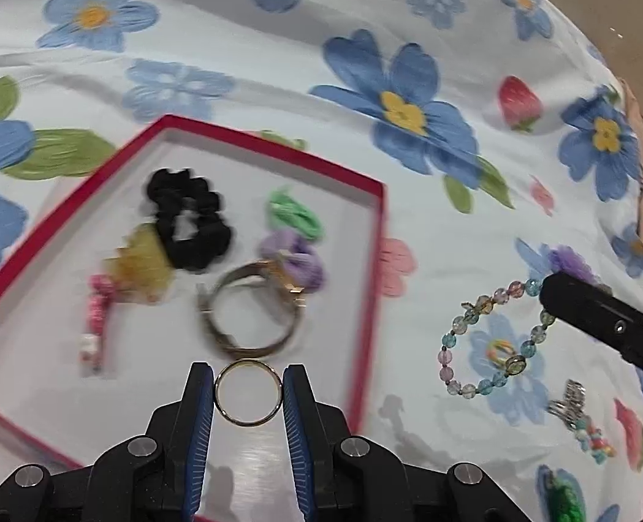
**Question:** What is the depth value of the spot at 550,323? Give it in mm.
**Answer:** 143 millimeters

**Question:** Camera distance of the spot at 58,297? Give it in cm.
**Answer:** 18.6 centimeters

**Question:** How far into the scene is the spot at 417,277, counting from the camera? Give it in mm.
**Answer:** 314 millimeters

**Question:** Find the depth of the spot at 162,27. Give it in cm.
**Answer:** 36.4 centimeters

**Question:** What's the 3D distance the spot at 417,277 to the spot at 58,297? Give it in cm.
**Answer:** 27.0 centimeters

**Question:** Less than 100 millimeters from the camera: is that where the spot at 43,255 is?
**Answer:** no

